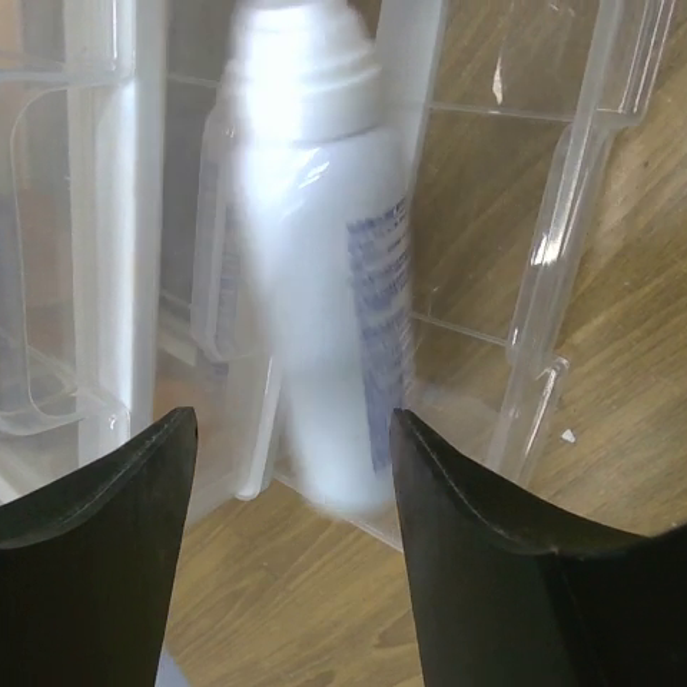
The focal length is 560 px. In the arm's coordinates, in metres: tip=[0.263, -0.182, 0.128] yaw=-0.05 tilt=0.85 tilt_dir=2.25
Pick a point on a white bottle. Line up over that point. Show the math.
White bottle: at (318, 161)
Where the gripper would land: (465, 334)
Offset right in the image ≈ -0.019 m
Offset up in the image ≈ 0.068 m
Image right, in the arm's axes = (cos(yaw), sin(yaw)) = (cos(-0.05), sin(-0.05)) = (0.999, -0.050)
Image up, in the arm's axes = (-sin(yaw), cos(yaw)) = (0.050, 0.999)
Move = offset right * image right + offset up * image up = -0.019 * (0.999, -0.050) + 0.068 * (0.050, 0.999) = (-0.016, 0.069) m
Target = tip + move = (0.263, -0.182) + (-0.016, 0.069) = (0.247, -0.113) m
Length of the move = sqrt((-0.016)^2 + 0.069^2) = 0.071 m
Lined up before moving (within 0.02 m)? 0.071 >= 0.02, so no
